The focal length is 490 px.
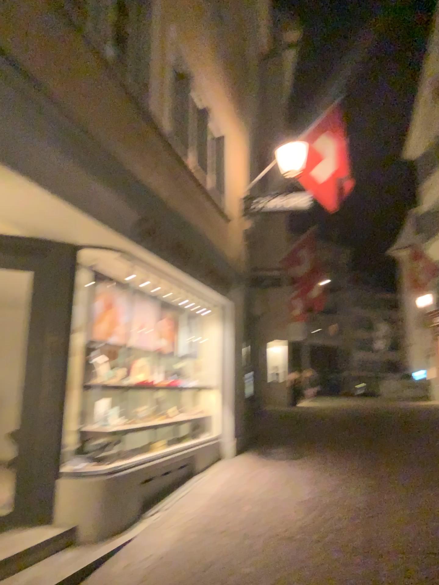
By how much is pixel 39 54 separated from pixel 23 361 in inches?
92.7

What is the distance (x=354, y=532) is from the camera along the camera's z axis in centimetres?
420

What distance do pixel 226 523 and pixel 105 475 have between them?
1.17 metres

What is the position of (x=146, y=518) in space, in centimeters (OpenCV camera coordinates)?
(-67, 217, 454)

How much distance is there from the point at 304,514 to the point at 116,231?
3180 millimetres

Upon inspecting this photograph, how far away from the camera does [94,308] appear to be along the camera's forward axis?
16.0 feet

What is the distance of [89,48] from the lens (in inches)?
167

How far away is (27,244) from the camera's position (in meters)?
4.19

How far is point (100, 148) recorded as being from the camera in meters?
4.16

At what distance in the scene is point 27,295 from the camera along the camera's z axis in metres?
4.16

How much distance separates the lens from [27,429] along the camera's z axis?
396 cm

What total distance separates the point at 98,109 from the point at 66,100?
20.2 inches

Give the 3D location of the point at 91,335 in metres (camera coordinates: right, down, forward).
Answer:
(-1.25, 0.49, 4.80)

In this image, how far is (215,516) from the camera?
4570 mm

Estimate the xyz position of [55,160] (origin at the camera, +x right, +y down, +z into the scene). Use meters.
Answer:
(-1.17, -0.90, 3.47)

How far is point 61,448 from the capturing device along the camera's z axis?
4055mm
